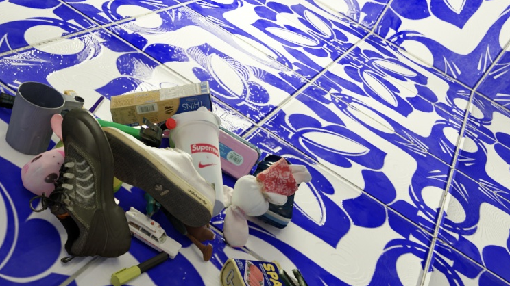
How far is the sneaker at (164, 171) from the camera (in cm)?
106.4
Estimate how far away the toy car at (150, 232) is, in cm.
105.3
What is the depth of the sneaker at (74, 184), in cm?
96.0
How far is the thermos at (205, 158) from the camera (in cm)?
119.9
